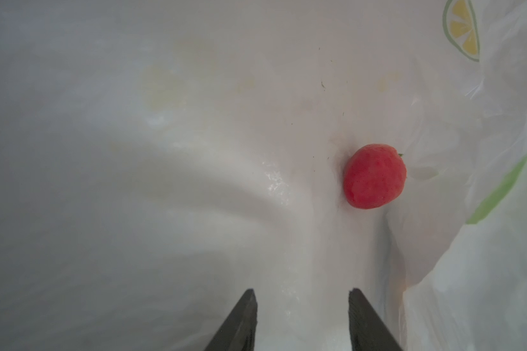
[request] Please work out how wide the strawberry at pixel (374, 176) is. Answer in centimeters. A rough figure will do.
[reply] 6 cm.
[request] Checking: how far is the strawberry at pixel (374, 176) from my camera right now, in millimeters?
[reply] 193 mm.
